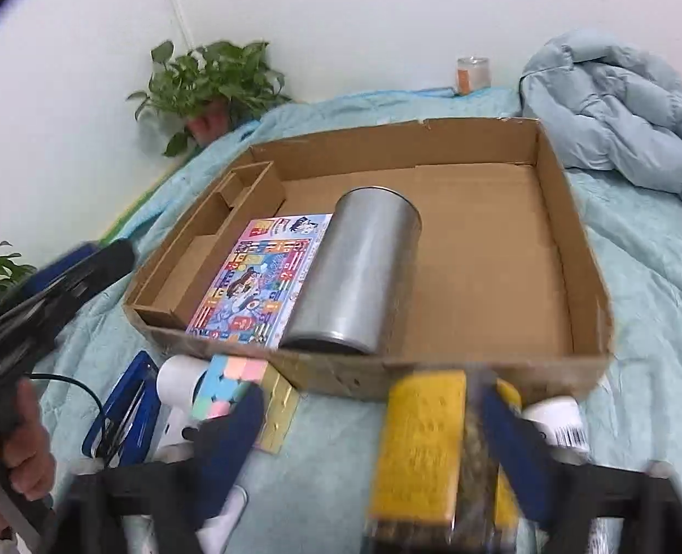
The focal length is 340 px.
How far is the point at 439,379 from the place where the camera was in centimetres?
16.3

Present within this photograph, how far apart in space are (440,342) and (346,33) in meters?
0.89

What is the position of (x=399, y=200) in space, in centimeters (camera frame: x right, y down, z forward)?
(5.0, -6.6, 28.2)

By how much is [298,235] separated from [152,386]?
224mm

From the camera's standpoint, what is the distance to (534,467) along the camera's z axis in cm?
6.5

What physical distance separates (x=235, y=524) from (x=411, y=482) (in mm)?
158

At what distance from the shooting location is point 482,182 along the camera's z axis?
390 mm

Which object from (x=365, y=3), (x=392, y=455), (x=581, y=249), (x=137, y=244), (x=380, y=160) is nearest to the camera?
(x=392, y=455)

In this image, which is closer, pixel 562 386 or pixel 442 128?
pixel 562 386

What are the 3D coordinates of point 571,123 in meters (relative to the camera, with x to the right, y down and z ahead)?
(0.310, -0.218, 0.349)

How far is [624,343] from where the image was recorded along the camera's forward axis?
0.20 m

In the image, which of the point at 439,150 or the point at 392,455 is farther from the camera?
the point at 439,150

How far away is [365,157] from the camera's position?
1.559 ft

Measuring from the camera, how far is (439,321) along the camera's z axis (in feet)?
0.90

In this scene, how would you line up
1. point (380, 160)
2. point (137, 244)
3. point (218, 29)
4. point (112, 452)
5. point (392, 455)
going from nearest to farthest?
point (392, 455)
point (112, 452)
point (380, 160)
point (137, 244)
point (218, 29)

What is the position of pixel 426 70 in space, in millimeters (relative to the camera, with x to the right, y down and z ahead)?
(222, -574, 781)

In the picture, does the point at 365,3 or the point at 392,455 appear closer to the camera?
the point at 392,455

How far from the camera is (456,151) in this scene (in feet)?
1.37

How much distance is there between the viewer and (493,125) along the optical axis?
369mm

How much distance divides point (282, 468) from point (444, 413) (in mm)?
146

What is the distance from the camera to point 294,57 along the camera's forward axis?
85.0cm

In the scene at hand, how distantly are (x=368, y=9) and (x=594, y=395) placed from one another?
969 millimetres

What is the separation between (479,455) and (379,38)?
967mm
